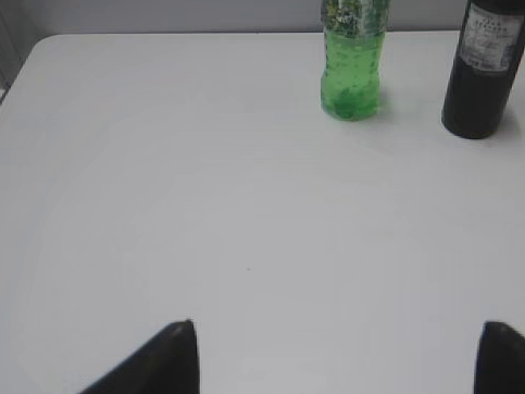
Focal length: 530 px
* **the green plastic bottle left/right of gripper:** right
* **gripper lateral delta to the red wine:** right: 13.4 centimetres
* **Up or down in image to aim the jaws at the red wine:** up
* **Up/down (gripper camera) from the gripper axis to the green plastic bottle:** up
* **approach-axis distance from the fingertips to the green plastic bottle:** 40.1 centimetres
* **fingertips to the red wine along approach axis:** 36.5 centimetres
